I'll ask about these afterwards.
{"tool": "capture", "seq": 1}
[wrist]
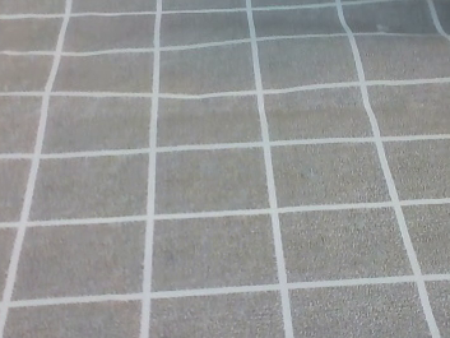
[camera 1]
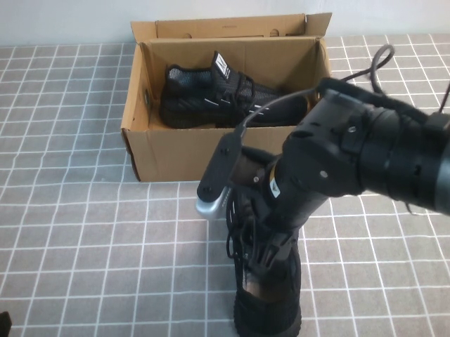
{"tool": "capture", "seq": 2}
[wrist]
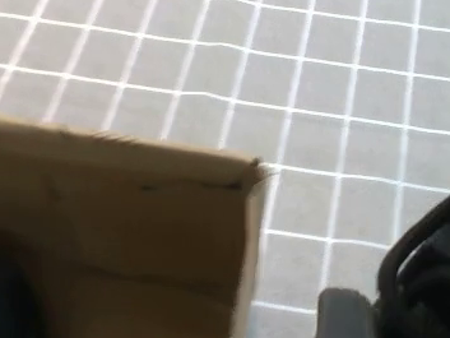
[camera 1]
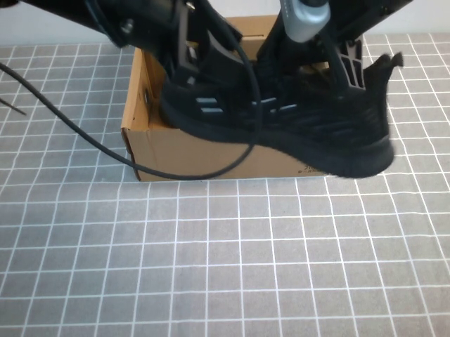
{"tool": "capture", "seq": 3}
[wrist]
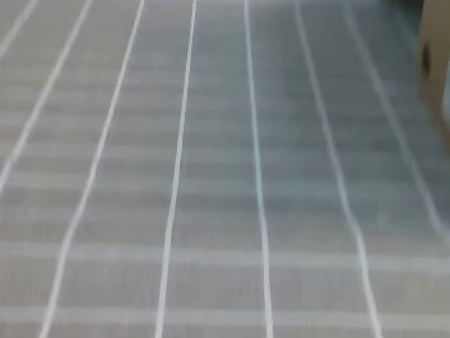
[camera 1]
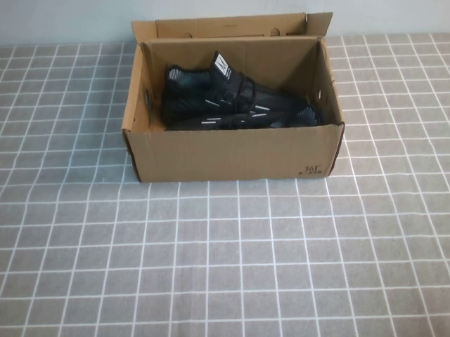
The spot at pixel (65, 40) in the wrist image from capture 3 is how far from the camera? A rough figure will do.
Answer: Close to 26 inches.
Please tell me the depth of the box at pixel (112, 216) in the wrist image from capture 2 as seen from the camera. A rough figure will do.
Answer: The depth is 15 inches.
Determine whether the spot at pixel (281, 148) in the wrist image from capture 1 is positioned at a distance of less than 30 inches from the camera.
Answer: yes
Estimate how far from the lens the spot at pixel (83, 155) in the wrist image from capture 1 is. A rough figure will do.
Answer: I'd say 13 inches.
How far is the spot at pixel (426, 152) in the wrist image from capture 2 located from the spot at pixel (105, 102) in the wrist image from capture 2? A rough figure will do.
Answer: The distance is about 8 inches.
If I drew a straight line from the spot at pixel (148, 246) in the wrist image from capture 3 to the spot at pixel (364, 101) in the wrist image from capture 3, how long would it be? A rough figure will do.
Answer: It comes to 9 inches.
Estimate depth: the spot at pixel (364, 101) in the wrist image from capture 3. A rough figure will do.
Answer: Roughly 22 inches.
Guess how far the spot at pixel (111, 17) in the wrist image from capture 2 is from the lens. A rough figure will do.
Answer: The depth is 22 inches.
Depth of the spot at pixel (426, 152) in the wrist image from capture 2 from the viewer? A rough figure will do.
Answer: It's 19 inches away.
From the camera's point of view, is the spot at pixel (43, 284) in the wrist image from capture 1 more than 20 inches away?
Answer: no
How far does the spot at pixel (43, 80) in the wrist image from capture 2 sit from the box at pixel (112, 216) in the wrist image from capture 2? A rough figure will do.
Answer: Roughly 7 inches in a straight line.
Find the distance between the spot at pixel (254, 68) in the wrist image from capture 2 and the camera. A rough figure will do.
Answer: I'd say 21 inches.
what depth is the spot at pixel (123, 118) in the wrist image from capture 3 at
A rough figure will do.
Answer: Approximately 21 inches.
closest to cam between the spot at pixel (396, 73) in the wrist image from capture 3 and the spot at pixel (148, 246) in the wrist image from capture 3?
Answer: The spot at pixel (148, 246) in the wrist image from capture 3 is closer.
